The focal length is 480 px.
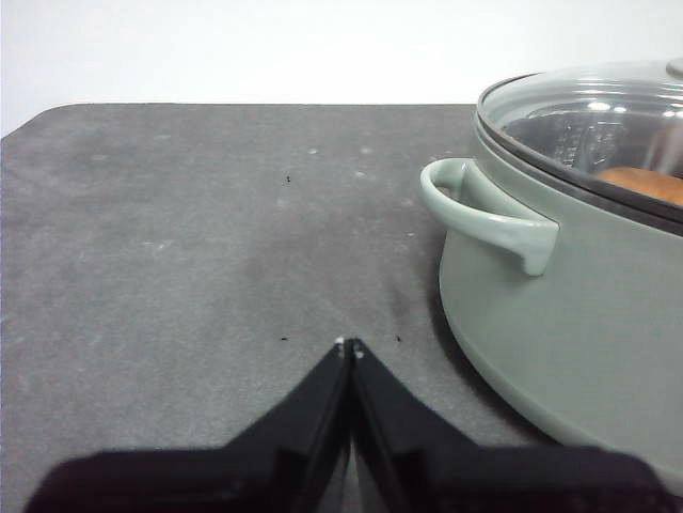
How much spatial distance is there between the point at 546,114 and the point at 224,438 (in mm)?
271

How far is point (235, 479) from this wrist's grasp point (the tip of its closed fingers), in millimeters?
80

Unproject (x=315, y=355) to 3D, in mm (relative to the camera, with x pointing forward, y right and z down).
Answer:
(292, -21, 59)

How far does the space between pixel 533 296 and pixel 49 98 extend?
0.759m

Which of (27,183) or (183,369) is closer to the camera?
(183,369)

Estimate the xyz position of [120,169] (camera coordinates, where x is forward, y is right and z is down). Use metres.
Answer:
(0.514, -0.242, -0.093)

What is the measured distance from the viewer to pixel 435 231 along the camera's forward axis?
0.421 m

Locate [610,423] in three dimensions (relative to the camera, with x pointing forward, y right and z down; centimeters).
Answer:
(19.8, 10.6, 6.8)

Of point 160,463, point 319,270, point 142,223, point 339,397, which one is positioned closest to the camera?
point 160,463

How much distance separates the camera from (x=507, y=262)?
214mm

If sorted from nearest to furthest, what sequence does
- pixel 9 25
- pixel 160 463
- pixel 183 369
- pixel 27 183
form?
pixel 160 463
pixel 183 369
pixel 27 183
pixel 9 25

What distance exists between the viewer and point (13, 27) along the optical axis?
2.150ft

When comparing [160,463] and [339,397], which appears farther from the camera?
[339,397]

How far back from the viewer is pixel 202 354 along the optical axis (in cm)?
29.1

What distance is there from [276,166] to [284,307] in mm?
248

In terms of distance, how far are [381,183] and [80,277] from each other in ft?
0.946

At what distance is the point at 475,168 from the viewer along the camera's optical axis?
0.232 meters

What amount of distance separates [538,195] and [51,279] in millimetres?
330

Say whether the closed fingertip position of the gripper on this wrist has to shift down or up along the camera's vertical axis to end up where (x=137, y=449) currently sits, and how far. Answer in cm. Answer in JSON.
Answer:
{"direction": "down", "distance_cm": 6.7}

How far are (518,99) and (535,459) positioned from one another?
11.08 inches

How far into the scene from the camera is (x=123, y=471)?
2.14 inches

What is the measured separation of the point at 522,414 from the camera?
9.32 inches

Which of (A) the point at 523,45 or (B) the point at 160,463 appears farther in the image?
(A) the point at 523,45

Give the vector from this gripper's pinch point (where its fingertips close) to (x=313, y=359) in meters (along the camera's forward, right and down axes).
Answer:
(0.157, -0.022, 0.034)

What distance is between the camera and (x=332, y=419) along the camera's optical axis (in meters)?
0.096

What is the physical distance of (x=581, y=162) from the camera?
1.101ft

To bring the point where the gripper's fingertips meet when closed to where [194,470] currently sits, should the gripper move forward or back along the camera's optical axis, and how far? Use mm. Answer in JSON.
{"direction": "back", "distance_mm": 78}
